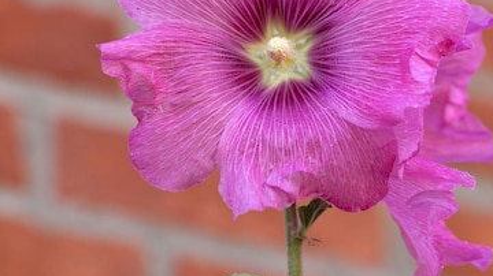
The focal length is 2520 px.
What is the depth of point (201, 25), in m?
0.742
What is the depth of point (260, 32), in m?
0.771
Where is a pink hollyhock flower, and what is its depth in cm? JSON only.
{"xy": [285, 45], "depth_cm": 76.7}
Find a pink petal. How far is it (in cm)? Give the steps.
Pixel: (300, 155)
Edge pixels: (221, 148), (393, 163)
Apparent span = √((393 − 221)² + (163 − 148)²) = 173 px
Real span ≈ 4.8 cm
Distance = focal length × real span / apparent span = 2520 × 4.8 / 173 = 69.9 cm
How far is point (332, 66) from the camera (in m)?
0.748
